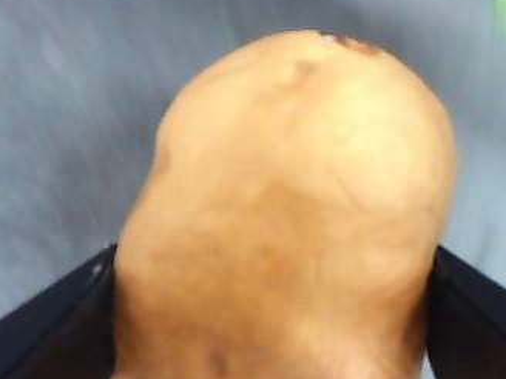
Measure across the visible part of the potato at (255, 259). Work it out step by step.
True size ≈ 5.1 cm
Endpoints: (120, 235), (424, 290)
Size in pixels = √((424 − 120)² + (290 − 235)²) = 309 px
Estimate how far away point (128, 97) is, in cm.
18.4
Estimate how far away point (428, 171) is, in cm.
11.0
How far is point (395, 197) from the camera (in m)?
0.106
